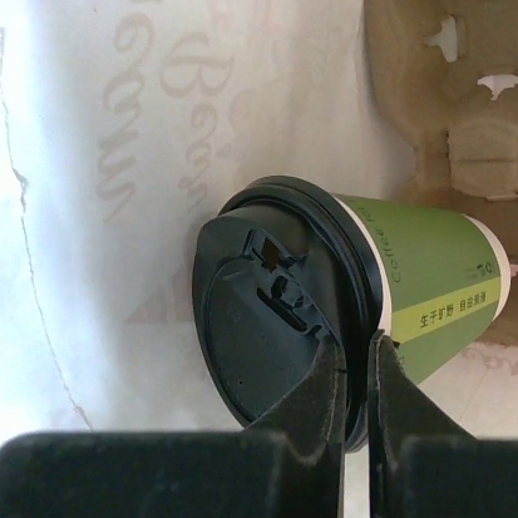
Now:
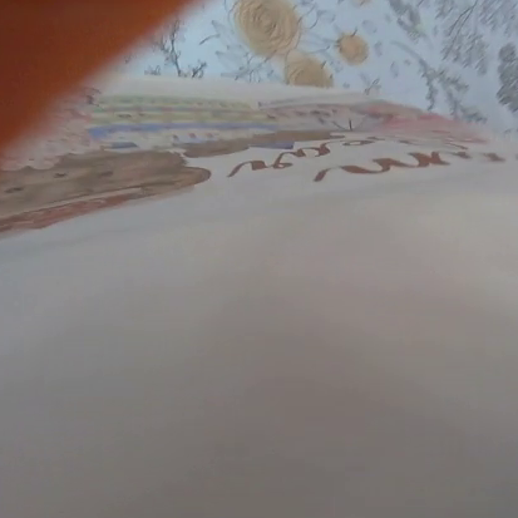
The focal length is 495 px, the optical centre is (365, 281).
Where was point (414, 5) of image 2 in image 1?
out of view
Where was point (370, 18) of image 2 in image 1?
out of view
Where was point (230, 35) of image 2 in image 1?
out of view
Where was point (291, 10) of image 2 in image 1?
out of view
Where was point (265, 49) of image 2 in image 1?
out of view
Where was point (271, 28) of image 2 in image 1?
out of view
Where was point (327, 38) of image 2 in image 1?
out of view
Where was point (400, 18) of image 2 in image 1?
out of view
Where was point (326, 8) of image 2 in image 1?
out of view
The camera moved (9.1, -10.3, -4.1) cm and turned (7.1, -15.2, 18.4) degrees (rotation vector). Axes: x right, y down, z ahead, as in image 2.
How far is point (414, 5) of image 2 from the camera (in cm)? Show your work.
Same point in image 1: out of view, so can't triangulate
Depth by eye ≈ 33.0 cm
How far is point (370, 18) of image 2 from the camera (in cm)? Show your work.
Same point in image 1: out of view, so can't triangulate
Depth by eye ≈ 31.7 cm
